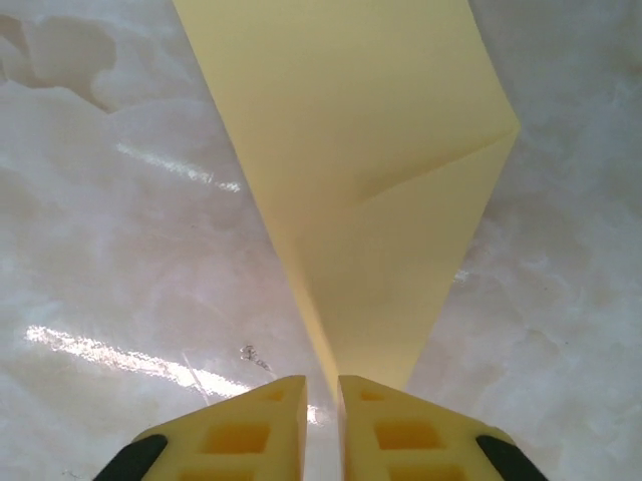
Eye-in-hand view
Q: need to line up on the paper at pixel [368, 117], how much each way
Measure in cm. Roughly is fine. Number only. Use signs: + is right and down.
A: (+2, -5)
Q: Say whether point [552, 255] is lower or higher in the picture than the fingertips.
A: higher
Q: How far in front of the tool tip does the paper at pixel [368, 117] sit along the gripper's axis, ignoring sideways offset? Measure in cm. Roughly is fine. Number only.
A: 9
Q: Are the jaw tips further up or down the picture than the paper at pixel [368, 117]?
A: down
